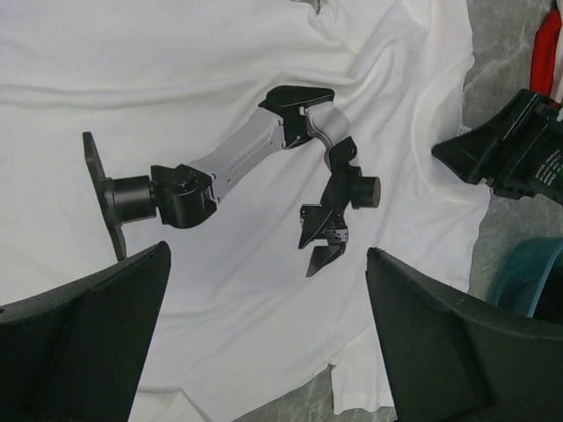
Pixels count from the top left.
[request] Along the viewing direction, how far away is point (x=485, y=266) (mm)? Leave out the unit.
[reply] 501
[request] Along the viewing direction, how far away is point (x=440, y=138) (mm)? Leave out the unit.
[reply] 432
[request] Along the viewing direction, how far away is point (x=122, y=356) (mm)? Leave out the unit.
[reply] 107
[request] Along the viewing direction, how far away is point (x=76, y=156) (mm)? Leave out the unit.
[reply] 279
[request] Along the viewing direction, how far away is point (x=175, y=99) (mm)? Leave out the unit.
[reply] 304
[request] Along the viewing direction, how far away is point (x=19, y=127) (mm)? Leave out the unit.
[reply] 262
